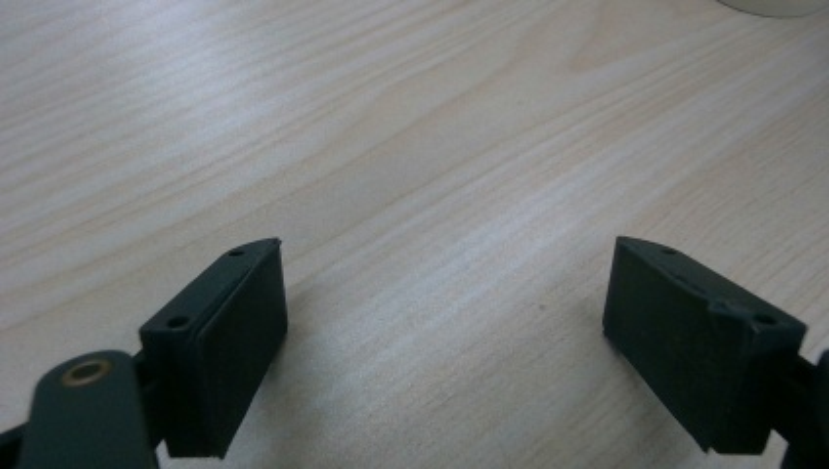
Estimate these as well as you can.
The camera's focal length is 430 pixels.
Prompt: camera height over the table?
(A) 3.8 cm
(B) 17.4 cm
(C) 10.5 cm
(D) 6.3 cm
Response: (C)

